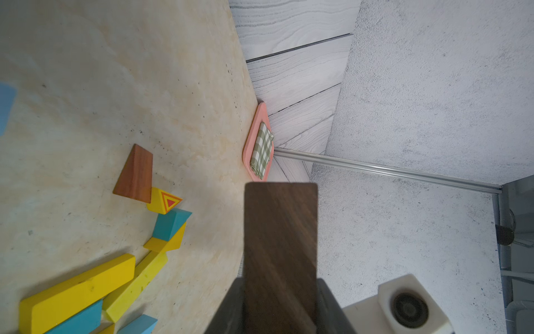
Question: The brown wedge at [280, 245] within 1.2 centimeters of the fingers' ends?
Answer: No.

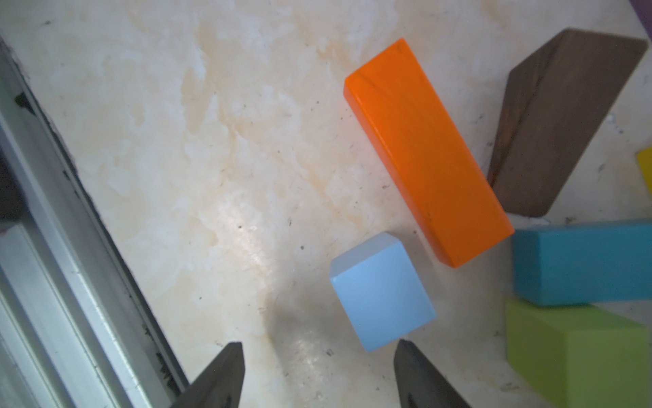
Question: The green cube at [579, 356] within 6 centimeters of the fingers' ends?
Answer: No.

